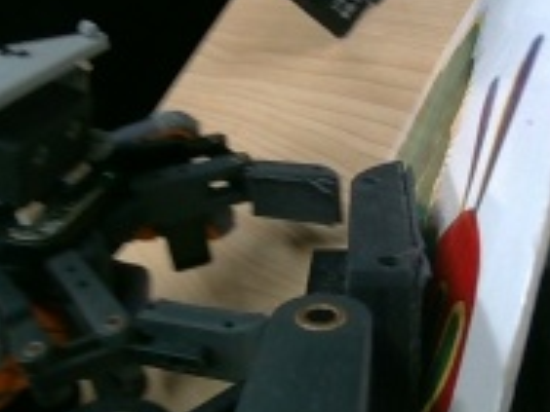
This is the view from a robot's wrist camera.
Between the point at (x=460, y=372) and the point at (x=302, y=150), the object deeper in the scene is the point at (x=302, y=150).
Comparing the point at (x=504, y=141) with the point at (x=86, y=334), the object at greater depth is the point at (x=86, y=334).
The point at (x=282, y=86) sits 391 mm from the camera.
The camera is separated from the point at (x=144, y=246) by 428 mm.
